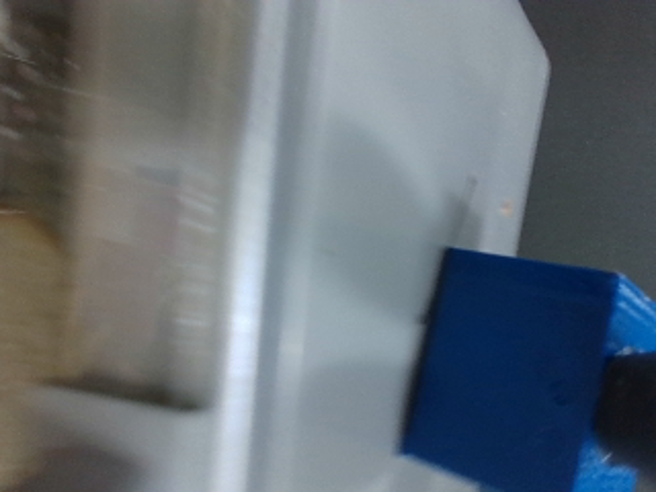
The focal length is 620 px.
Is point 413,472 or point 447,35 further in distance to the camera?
point 413,472

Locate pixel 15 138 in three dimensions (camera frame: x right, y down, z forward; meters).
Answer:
(-0.109, -0.035, 0.214)

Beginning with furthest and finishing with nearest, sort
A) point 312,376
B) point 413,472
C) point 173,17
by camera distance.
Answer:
point 413,472
point 312,376
point 173,17

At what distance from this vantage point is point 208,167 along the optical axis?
80mm

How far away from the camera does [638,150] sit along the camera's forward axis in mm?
362

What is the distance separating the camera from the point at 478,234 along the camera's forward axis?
182 millimetres

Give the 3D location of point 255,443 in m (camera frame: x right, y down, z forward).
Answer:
(-0.012, 0.029, 0.090)

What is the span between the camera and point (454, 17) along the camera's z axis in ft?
0.427

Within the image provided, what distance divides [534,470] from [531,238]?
11.07 inches

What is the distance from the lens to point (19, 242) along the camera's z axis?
0.534 ft

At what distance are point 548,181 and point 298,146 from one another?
330mm

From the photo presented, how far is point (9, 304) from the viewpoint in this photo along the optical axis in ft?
0.534

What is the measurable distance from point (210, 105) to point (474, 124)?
95mm

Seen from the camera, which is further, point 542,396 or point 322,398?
point 542,396

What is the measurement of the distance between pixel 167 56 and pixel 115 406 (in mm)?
48

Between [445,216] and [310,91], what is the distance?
0.073 metres

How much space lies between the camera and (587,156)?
375 millimetres

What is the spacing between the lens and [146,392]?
8.6cm

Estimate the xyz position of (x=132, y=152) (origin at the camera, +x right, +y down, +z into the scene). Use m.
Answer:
(-0.026, -0.012, 0.081)

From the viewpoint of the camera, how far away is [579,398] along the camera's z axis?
4.89 inches

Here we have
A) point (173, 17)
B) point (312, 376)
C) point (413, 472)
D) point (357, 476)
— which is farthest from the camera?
point (413, 472)

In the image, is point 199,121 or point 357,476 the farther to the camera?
point 357,476

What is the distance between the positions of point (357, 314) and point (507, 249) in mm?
126
